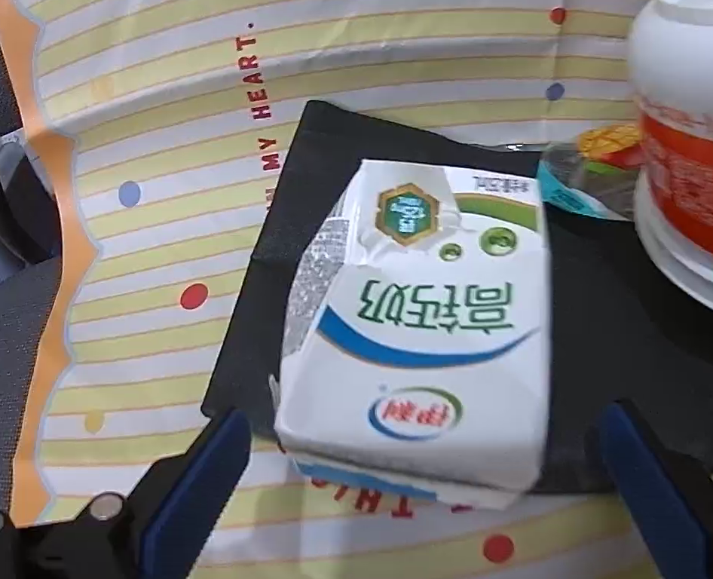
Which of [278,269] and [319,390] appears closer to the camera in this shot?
[319,390]

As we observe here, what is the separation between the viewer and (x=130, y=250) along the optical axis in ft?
0.791

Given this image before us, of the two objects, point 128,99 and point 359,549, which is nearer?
point 359,549

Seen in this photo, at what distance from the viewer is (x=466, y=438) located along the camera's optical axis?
101mm

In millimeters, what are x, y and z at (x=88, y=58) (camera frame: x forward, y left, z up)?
(191, 144, 117)

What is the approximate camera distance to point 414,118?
0.232m

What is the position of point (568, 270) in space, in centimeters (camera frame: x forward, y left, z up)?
(15.9, -7.8, 0.7)

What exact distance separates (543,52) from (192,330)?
218mm

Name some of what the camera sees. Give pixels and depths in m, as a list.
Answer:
- milk carton (417, 336): 0.126 m

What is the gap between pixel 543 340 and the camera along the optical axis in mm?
117

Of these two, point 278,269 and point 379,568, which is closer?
point 379,568

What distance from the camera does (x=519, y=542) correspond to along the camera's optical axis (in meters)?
0.123

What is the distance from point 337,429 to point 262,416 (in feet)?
0.172

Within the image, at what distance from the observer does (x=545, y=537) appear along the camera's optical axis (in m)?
0.122

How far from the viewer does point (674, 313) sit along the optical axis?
13.3 cm

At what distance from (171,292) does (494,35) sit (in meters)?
0.203

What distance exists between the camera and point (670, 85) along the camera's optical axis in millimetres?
91

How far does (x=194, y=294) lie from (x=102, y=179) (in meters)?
0.099
